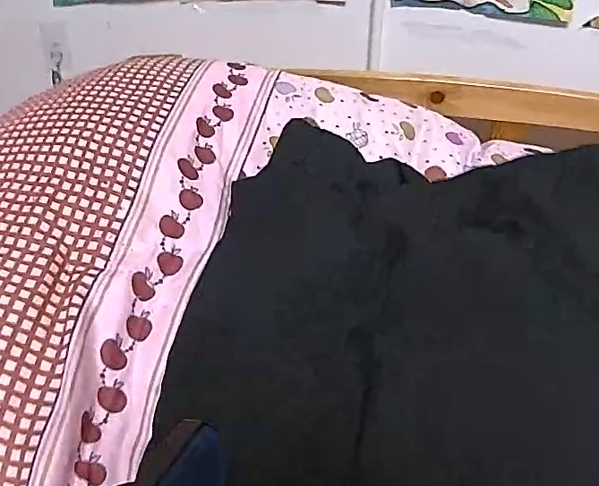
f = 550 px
**Quick one: point [380, 42] nearer the lens than the dark garment at [534, 363]? If it isn't there, say "N/A".**
No.

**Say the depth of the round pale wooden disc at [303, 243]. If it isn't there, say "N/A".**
N/A

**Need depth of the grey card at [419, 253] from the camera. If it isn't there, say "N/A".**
N/A

